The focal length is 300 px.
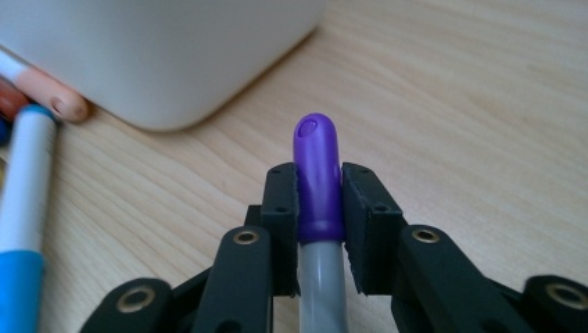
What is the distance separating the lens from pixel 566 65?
0.663ft

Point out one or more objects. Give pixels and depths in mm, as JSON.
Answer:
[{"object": "purple marker", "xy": [319, 172], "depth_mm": 96}]

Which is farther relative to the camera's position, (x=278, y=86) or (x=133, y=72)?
(x=278, y=86)

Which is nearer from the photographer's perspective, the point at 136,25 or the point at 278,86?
the point at 136,25

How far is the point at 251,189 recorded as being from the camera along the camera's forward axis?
0.144 metres

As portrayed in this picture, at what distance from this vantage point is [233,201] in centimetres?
14.0

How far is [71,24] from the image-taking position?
11.1 cm

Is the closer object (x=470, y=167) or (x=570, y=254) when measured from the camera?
(x=570, y=254)

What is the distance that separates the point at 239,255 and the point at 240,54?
0.121 metres

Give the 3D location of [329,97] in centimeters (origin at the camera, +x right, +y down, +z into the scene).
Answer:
(2.2, -4.2, 18.2)

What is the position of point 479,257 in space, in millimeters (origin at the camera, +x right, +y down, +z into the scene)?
(78, 38, 125)

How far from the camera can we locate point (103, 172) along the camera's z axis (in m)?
0.149

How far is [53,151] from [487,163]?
0.223 metres

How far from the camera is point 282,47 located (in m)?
0.184

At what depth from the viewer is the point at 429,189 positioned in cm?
14.5

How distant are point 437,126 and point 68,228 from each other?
0.190 metres

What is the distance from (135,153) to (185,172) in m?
0.031

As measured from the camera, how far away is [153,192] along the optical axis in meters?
0.143
